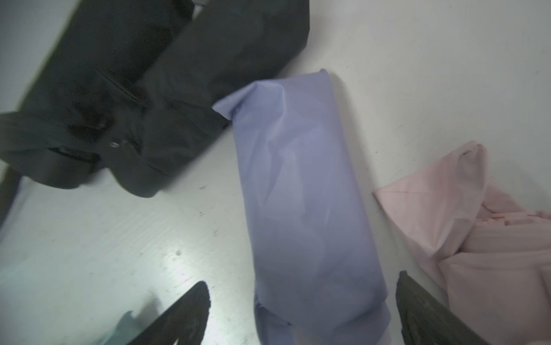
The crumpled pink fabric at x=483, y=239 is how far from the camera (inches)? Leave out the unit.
4.2
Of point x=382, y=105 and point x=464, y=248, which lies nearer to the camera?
point x=464, y=248
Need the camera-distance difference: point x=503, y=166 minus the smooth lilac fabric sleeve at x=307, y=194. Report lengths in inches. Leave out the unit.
1.2
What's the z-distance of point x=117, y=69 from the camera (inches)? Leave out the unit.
6.0
